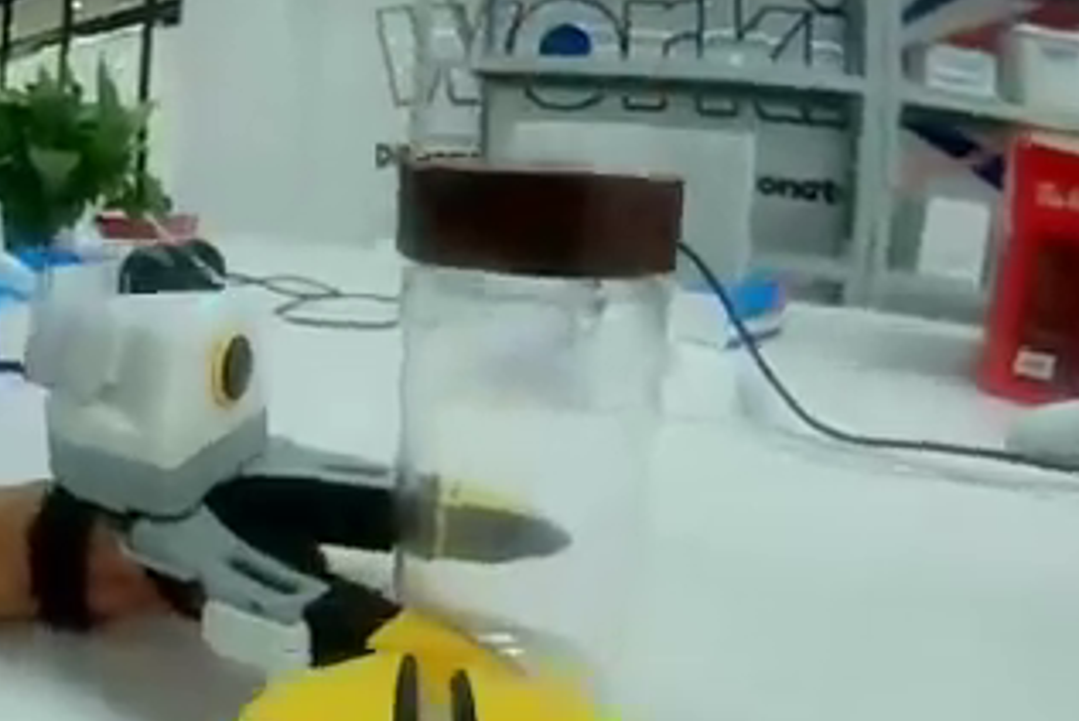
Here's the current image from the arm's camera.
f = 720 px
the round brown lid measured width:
1 inch
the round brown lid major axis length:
3 inches
